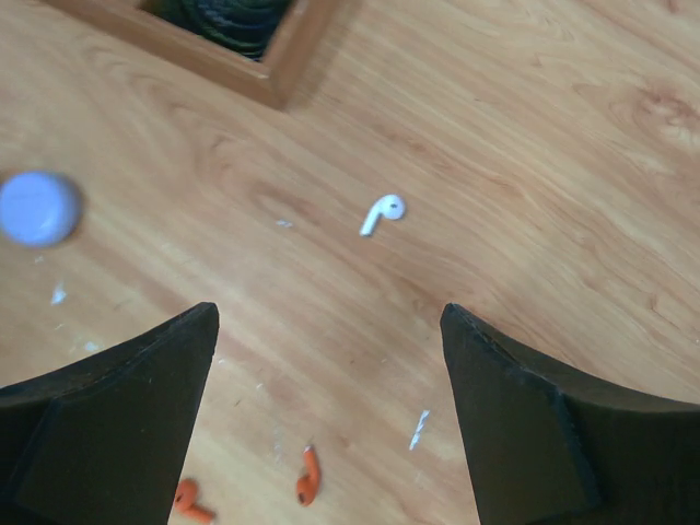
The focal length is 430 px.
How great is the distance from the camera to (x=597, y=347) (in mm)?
263

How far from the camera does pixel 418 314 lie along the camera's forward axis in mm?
270

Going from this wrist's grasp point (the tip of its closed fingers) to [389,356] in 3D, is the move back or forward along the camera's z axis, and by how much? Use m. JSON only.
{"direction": "forward", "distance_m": 0.120}

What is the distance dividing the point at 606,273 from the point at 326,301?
0.582 ft

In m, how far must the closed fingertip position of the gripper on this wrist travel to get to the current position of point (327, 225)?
0.135

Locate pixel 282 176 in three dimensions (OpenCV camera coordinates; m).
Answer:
(-0.042, -0.055, 0.281)

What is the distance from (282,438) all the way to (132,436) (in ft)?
0.630

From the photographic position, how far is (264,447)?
270 millimetres

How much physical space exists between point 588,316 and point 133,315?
0.961ft

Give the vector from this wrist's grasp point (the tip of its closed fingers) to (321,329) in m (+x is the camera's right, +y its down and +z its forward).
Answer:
(-0.010, 0.025, 0.124)

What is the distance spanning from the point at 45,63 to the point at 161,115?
0.094m

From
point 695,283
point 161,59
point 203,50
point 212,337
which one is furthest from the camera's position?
point 161,59

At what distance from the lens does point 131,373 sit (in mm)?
92

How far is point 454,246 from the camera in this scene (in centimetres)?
27.2

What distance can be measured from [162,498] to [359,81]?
257 millimetres

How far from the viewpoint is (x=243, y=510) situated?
26.7 cm

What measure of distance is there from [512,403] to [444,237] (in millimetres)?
190

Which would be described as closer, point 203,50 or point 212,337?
point 212,337

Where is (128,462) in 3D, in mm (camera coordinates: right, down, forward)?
(-47, 43, 90)

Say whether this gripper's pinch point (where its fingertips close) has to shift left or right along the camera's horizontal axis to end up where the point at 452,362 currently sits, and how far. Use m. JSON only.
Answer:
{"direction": "right", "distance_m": 0.041}

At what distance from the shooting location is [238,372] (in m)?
0.274

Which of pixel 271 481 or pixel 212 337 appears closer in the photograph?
pixel 212 337

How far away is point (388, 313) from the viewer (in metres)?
0.271

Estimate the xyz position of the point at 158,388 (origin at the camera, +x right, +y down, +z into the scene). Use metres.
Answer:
(-0.046, 0.032, 0.104)

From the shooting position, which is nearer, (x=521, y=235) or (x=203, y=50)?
(x=203, y=50)

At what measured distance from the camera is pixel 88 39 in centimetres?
29.5

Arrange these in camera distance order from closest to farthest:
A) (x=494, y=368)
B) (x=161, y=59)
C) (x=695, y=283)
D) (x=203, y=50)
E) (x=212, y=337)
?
(x=494, y=368), (x=212, y=337), (x=203, y=50), (x=695, y=283), (x=161, y=59)
